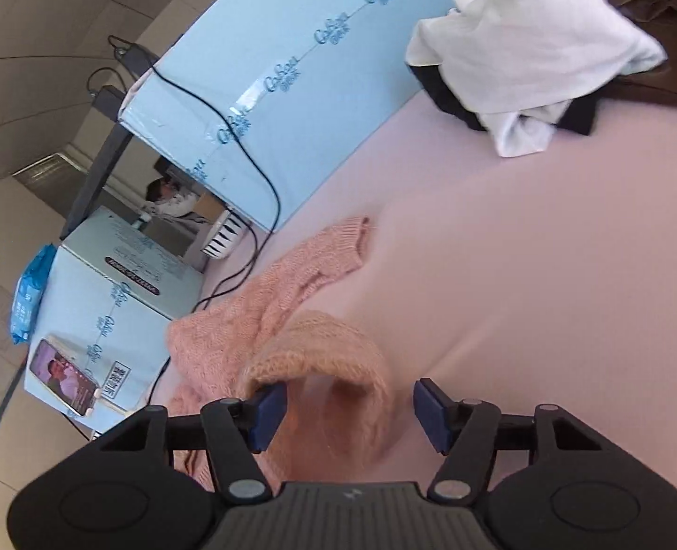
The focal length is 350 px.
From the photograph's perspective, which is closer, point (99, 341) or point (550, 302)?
point (550, 302)

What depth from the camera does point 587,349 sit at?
108 mm

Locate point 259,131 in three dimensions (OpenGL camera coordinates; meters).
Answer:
(-0.100, 0.182, -0.409)

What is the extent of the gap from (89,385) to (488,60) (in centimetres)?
71.2

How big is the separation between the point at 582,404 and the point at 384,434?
8.1 cm

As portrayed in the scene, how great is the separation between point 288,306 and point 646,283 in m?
0.25

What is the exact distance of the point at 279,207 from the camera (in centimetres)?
45.9

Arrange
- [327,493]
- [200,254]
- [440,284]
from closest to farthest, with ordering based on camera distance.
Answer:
[327,493] → [440,284] → [200,254]

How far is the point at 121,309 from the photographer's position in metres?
0.52

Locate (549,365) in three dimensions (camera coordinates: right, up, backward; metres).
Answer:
(0.083, -0.034, -0.117)

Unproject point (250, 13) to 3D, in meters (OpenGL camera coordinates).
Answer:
(-0.108, 0.320, -0.331)

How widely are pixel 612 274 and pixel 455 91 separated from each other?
181 millimetres

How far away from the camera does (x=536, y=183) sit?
0.18 metres

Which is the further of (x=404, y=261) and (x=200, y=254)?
(x=200, y=254)

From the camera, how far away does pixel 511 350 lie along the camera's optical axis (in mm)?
134

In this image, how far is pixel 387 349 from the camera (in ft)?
0.63

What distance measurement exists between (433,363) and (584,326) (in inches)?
2.94

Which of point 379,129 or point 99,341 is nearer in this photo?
point 379,129

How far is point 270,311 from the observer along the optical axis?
295 mm

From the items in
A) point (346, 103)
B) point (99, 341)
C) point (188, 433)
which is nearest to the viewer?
point (188, 433)

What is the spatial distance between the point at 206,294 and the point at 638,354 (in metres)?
0.62

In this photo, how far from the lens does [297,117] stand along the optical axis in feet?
1.34

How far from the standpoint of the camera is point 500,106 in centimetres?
19.5
